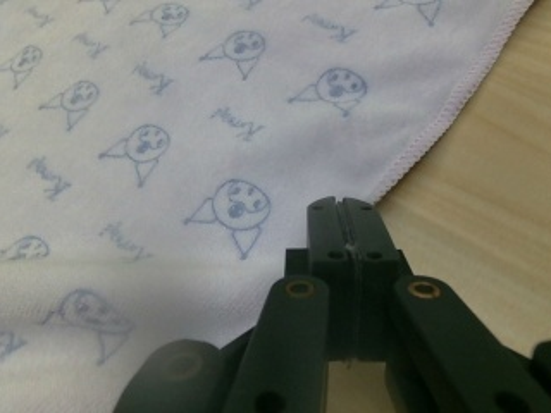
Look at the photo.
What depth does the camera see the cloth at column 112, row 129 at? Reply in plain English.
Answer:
Estimated at 17.8 centimetres.
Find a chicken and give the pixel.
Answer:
No chicken in view, so I can't say.
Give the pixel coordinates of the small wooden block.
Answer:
I can't find the small wooden block in this picture.
